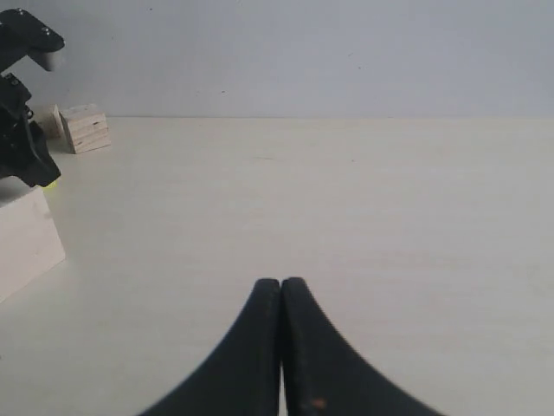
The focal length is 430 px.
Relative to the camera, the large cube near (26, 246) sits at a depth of 37.0 centimeters.
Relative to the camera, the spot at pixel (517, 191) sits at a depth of 49.8 centimeters.
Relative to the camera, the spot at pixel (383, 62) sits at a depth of 63.3 centimeters.
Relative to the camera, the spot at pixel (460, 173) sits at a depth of 53.4 centimeters.
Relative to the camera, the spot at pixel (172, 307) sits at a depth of 35.3 centimeters.
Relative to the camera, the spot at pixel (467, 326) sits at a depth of 33.3 centimeters.
